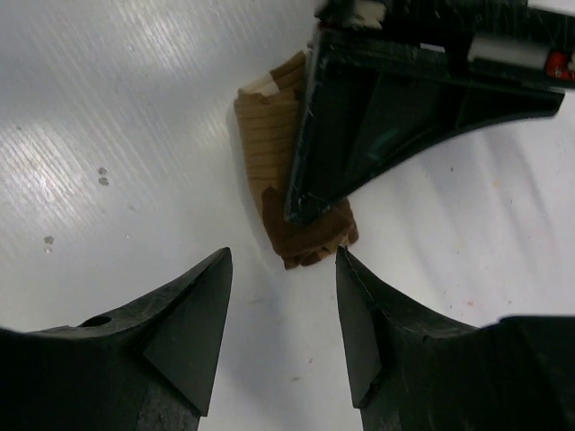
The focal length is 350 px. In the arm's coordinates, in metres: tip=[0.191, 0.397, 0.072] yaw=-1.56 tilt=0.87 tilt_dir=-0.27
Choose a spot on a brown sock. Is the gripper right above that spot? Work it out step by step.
Brown sock: pixel (266, 105)
Spot straight below the gripper: (253, 239)
Gap right in the image ~ 0.000 m
Gap up in the image ~ 0.071 m
Image right, in the arm's axes = (cos(yaw), sin(yaw)) = (cos(-1.56), sin(-1.56)) = (0.011, -1.000)
Image up, in the arm's axes = (-sin(yaw), cos(yaw)) = (1.000, 0.011)
Move = gap right * image right + gap up * image up = 0.000 * (0.011, -1.000) + 0.071 * (1.000, 0.011) = (0.071, 0.001) m
New position = tip + move = (0.191, 0.397) + (0.071, 0.001) = (0.262, 0.398) m
Distance to move = sqrt(0.071**2 + 0.001**2) = 0.071 m
Lined up (within 0.02 m)? 0.071 >= 0.02, so no
